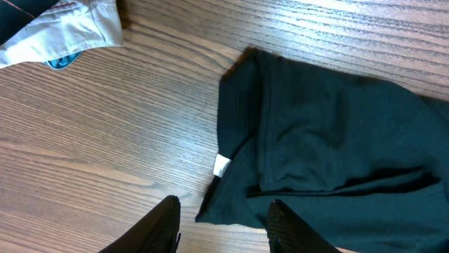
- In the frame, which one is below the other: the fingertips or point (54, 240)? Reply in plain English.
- In the frame, point (54, 240) is below the fingertips.
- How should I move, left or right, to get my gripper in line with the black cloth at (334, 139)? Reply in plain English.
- For alignment with the black cloth at (334, 139), the direction of travel is right.
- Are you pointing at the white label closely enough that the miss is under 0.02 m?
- nope
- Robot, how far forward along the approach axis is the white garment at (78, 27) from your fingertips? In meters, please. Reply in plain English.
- Measured along the approach axis, the fingertips are short of the white garment by 0.092 m.
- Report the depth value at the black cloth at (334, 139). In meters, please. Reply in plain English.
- Relative to the camera, the black cloth at (334, 139) sits at a depth of 0.198 m.
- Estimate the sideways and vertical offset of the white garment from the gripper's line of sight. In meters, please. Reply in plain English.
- Before approaching the white garment, the arm must first move 0.096 m left and 0.066 m up.
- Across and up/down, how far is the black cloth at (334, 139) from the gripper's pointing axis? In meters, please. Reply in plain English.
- To center the black cloth at (334, 139) on the tool axis, the gripper moves 0.096 m right and 0.025 m down.
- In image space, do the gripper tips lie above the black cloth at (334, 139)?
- Nope.
